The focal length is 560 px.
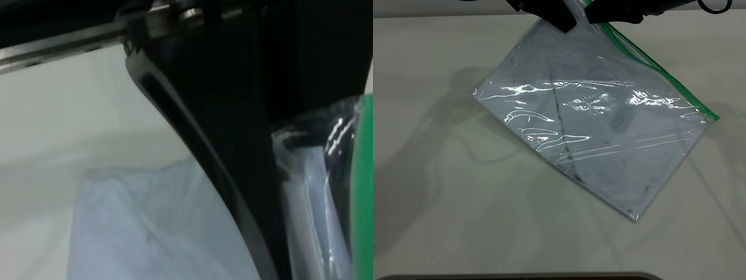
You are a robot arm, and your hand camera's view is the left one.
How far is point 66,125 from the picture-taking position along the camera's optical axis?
42.2 cm

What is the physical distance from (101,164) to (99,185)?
0.086 ft

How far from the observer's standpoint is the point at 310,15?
0.488 feet

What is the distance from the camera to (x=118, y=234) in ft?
1.123

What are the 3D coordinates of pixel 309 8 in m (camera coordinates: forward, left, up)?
(0.148, -0.030, 0.033)

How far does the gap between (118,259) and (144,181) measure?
2.20 inches

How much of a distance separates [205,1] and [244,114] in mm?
29

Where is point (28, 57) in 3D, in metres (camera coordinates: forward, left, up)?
(0.144, 0.040, 0.021)

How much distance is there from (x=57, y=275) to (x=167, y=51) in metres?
0.239

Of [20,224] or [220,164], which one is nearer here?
[220,164]

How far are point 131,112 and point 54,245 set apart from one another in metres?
0.117

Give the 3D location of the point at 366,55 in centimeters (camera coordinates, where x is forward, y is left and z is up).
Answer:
(15.5, -4.6, 2.2)

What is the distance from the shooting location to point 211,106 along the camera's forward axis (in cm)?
14.0

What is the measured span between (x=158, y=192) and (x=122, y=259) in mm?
49

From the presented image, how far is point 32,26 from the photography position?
13.9 cm

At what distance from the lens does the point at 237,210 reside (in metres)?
0.158

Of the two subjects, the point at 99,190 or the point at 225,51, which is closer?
the point at 225,51

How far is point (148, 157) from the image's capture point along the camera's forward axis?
38.7 cm

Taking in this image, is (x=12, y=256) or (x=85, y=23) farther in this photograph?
(x=12, y=256)

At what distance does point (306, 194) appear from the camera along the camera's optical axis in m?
0.148

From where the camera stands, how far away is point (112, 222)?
349 mm
